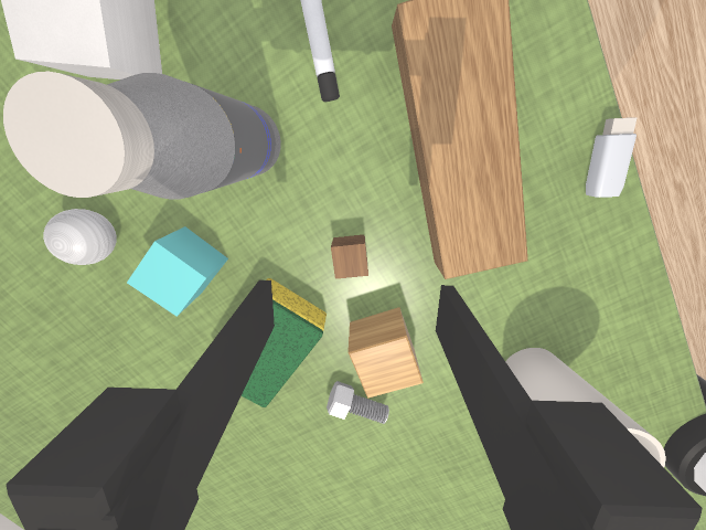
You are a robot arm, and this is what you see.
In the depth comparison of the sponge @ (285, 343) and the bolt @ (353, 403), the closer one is the sponge.
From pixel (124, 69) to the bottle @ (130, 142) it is 12.9 cm.
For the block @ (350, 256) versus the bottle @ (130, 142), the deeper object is the block.
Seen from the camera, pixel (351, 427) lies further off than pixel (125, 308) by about 4.1 cm.
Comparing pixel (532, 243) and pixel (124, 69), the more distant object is pixel (532, 243).
